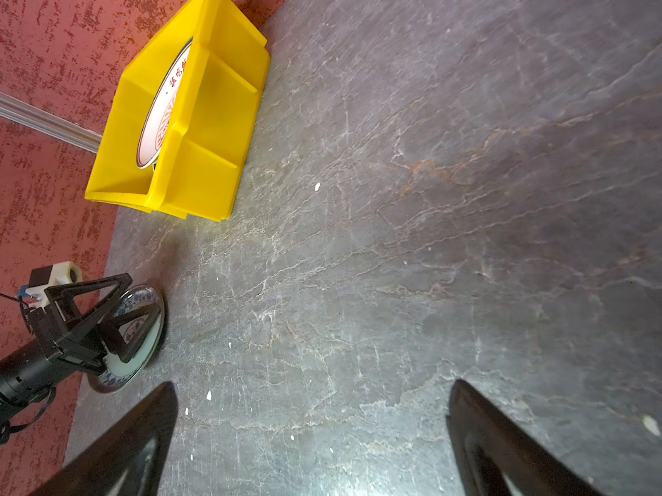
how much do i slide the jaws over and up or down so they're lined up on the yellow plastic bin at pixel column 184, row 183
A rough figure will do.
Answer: left 13 centimetres, then up 0 centimetres
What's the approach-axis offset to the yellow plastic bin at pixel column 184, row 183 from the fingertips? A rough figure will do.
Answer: 23 centimetres
